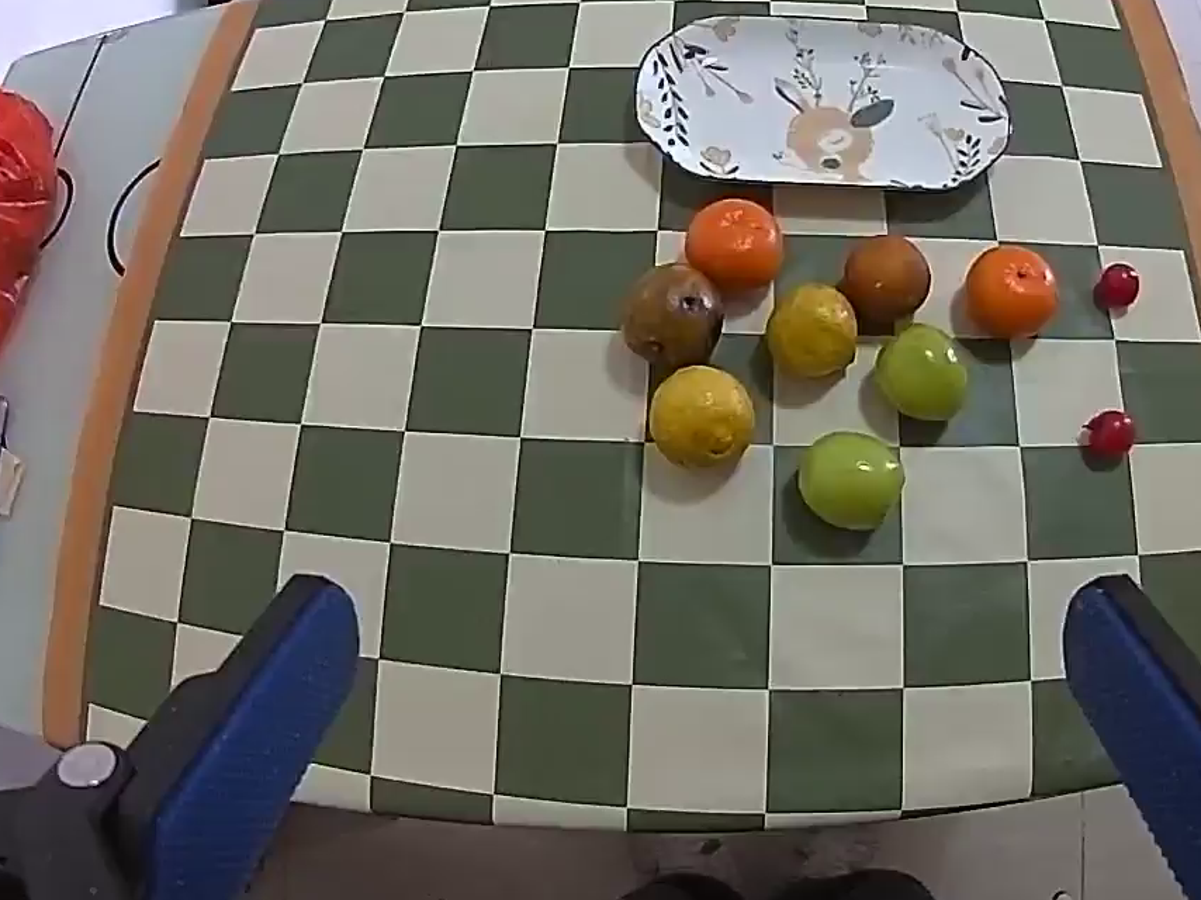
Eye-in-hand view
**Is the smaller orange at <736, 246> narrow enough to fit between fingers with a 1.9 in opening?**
nope

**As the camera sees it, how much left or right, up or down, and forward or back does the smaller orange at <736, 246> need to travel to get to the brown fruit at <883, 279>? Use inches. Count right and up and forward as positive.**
(+3.7, -0.8, -0.3)

